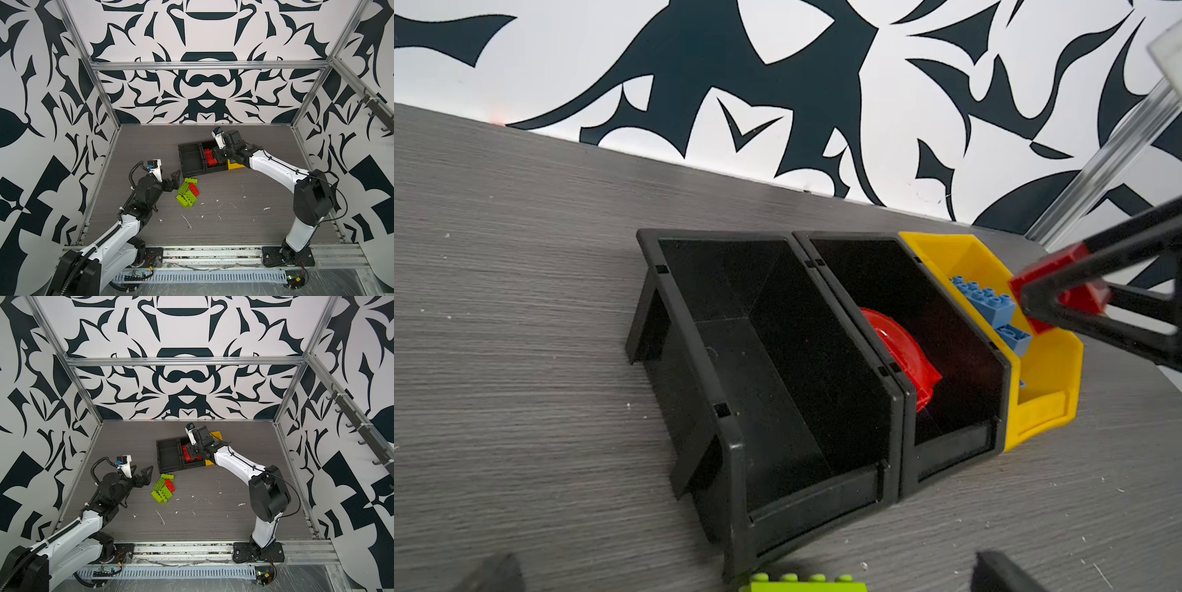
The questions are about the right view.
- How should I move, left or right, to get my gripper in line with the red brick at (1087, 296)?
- Right.
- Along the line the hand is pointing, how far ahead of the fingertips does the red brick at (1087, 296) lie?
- 0.147 m.
